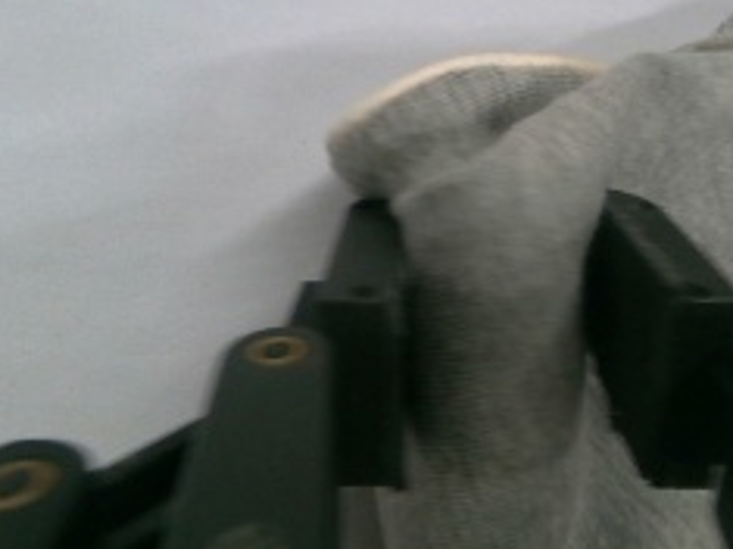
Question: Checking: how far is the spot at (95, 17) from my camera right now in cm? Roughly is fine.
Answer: 11

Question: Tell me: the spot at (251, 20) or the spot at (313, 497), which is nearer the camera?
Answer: spot at (313, 497)

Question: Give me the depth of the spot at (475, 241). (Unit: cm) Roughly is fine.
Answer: 8

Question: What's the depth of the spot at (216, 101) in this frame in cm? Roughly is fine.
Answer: 12

